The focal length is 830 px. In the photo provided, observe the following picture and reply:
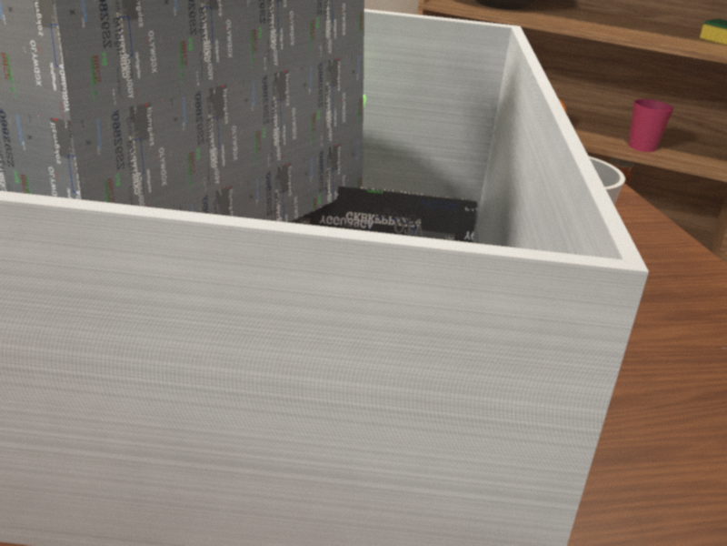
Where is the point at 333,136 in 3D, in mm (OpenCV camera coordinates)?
(-18, -82, 500)

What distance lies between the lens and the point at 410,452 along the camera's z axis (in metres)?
0.334

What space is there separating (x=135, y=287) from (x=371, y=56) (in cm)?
39.9

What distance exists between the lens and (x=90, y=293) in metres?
0.306

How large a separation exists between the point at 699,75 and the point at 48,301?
5.303ft

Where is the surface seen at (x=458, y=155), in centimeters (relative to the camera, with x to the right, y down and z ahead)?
(7.9, -9.8, 68.6)

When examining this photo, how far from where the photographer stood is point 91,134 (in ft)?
1.121

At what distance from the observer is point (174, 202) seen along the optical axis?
393 millimetres

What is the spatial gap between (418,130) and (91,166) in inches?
14.77

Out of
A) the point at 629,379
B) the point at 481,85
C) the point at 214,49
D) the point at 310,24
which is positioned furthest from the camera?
the point at 481,85

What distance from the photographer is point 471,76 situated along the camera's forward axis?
2.147 feet

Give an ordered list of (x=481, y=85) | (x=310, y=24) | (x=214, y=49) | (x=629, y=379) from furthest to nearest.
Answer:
(x=481, y=85)
(x=629, y=379)
(x=310, y=24)
(x=214, y=49)

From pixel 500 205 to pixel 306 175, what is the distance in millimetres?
171

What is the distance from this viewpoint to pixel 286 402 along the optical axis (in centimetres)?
32.6

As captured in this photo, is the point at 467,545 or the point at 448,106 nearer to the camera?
the point at 467,545

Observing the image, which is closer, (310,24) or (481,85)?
(310,24)

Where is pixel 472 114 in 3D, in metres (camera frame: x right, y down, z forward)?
(0.088, -0.128, 0.669)

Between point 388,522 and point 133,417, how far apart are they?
0.381ft

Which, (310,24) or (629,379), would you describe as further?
(629,379)

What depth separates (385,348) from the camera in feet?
1.020

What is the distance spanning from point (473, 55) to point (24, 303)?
43.7cm

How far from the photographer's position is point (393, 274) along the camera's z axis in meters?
0.296

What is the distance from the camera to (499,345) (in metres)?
0.308
